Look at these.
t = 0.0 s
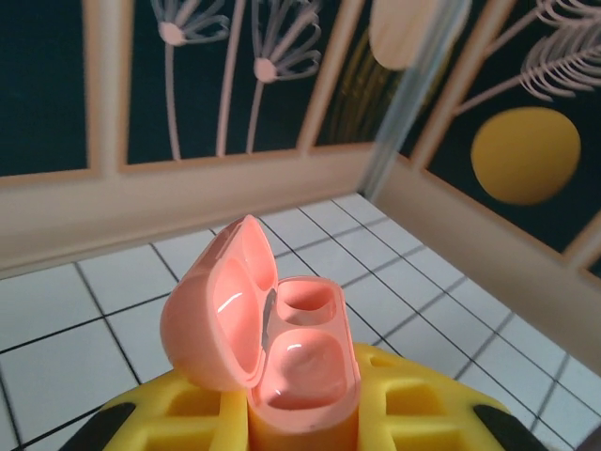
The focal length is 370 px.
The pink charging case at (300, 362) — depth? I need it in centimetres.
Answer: 7.8
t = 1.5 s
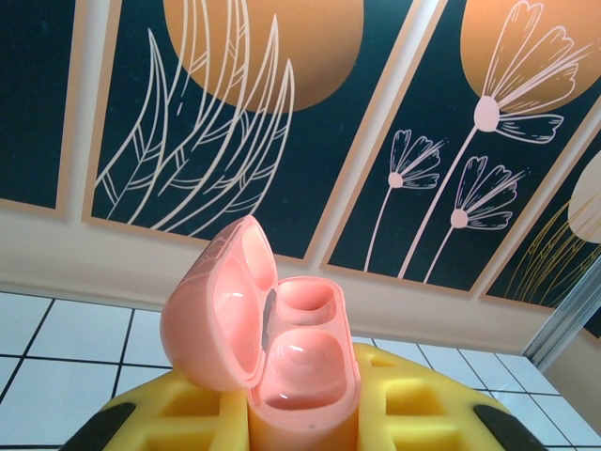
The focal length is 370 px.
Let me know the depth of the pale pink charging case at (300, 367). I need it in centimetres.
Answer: 7.5
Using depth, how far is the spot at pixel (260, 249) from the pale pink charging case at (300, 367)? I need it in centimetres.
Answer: 4.0
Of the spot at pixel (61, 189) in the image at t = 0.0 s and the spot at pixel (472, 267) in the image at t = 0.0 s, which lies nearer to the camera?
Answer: spot at pixel (61, 189) in the image at t = 0.0 s
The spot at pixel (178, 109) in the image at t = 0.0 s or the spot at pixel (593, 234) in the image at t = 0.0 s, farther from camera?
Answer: spot at pixel (593, 234) in the image at t = 0.0 s
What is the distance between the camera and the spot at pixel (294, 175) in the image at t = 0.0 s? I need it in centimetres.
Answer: 72.4
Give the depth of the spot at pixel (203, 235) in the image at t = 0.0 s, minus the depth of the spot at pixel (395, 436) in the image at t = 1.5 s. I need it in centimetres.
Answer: 52.9
